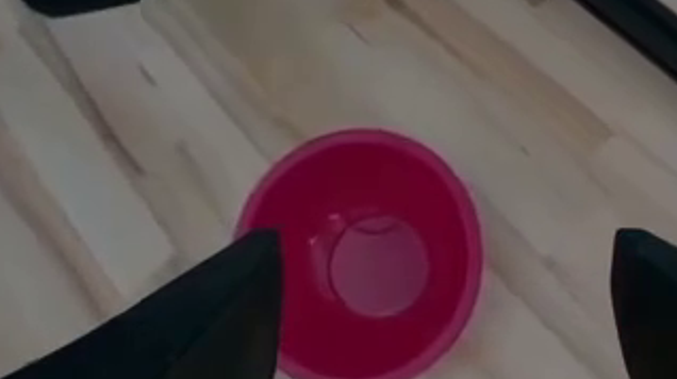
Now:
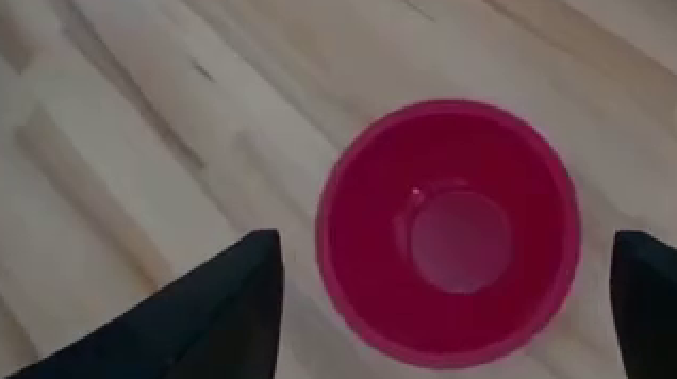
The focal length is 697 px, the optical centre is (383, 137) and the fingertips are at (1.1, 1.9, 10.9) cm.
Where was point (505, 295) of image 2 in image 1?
[414, 322]
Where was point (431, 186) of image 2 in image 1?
[351, 212]
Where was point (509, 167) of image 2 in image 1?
[423, 199]
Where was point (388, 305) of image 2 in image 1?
[303, 329]
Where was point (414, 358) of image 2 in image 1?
out of view
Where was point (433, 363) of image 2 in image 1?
out of view
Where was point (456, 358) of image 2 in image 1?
out of view
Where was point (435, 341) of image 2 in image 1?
[346, 367]
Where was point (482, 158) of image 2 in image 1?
[398, 188]
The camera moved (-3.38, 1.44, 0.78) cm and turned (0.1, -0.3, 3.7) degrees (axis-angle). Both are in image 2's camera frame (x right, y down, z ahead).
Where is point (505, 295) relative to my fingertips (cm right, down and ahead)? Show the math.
In image 1: (414, 322)
Lens distortion: small
Corrected for the turn = (414, 322) rotated by (-0.1, 0.3, -3.7) degrees = (430, 321)
Parallax in x = 430 − 505 = -75 px
Pixels from centre = 430 − 383 = 47 px
Depth = (focal length × move right − pixels from centre × move ahead) ÷ parallax = (697 × (-3.38) − 47 × 0.78) ÷ (-75) = (-2355.86 − 36.66) ÷ (-75) = -2392.52 ÷ (-75) = 31.9 cm
Right of the camera = (x − centre x) × depth ÷ focal length = (505 − 383) × 31.9 ÷ 697 = 5.6 cm
Down from the camera = (y − centre y) × depth ÷ focal length = (295 − 137) × 31.9 ÷ 697 = 7.2 cm
From the fingertips = (right, down, depth) − fingertips = (5.6, 7.2, 31.9) − (1.1, 1.9, 10.9) = (4.5, 5.3, 21.0) cm
Would the fingertips close on that exact spot? no
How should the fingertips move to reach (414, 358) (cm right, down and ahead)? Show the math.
In image 1: out of view, so can't triangulate
Depth ≈ 28.3 cm
Right of the camera = (x − centre x) × depth ÷ focal length = (414 − 383) × 28.3 ÷ 697 = 1.3 cm
Down from the camera = (y − centre y) × depth ÷ focal length = (358 − 137) × 28.3 ÷ 697 = 9.0 cm
From the fingertips = (right, down, depth) − fingertips = (1.3, 9.0, 28.3) − (1.1, 1.9, 10.9) = (0.2, 7.1, 17.4) cm
Would the fingertips close on that exact spot? no
